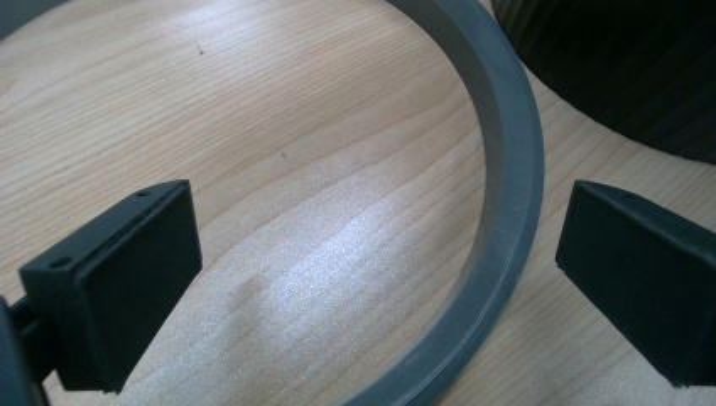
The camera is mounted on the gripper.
Query: Please identify which of the surface at [689, 303] and the surface at [431, 149] is nearest the camera.
Result: The surface at [689, 303]
Query: Straight-line distance, the surface at [669, 344] to the surface at [368, 27], in centimetres?
Result: 17.1 cm
Query: the camera and the surface at [368, 27] less than 10 cm apart? Write 1 for yes and 0 for no.
Result: 0
Query: Which one is deeper in the image, the surface at [92, 21] or the surface at [669, 344]?
Result: The surface at [92, 21]
Query: Range to the surface at [639, 110], in centimetres?
Result: 14.8 cm
